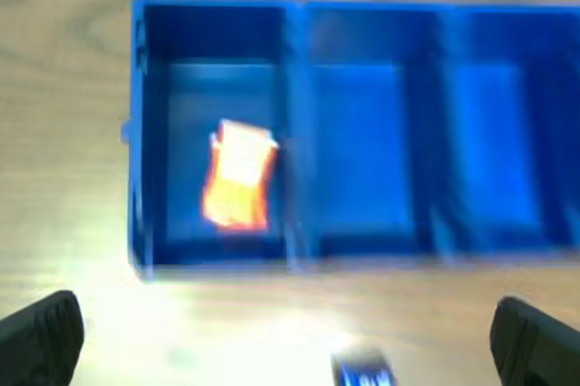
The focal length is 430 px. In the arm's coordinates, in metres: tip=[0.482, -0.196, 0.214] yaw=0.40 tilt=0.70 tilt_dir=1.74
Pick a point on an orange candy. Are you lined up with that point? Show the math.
Orange candy: at (237, 177)
Where the gripper would land if lowered straight down: (240, 275)
Offset right in the picture ≈ -0.007 m
Offset up in the picture ≈ 0.066 m
Picture right, in the arm's axes = (cos(yaw), sin(yaw)) = (cos(0.40), sin(0.40)) = (0.921, 0.389)
Picture up, in the arm's axes = (-sin(yaw), cos(yaw)) = (-0.389, 0.921)
Move = offset right * picture right + offset up * picture up = -0.007 * (0.921, 0.389) + 0.066 * (-0.389, 0.921) = (-0.032, 0.058) m
Goal = tip + move = (0.482, -0.196) + (-0.032, 0.058) = (0.450, -0.138) m
Length of the move = sqrt((-0.032)^2 + 0.058^2) = 0.066 m
Lined up (within 0.02 m)? 0.066 >= 0.02, so no
